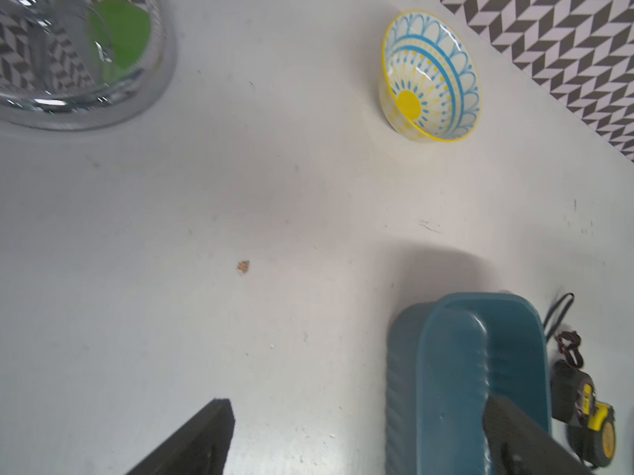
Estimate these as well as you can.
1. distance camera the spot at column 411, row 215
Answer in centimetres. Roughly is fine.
~31 centimetres
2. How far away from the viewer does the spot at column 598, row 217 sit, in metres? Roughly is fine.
~0.47 metres
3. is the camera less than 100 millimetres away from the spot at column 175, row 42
no
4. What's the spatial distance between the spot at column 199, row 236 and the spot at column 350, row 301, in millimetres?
~148 millimetres
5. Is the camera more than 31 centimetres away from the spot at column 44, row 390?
no
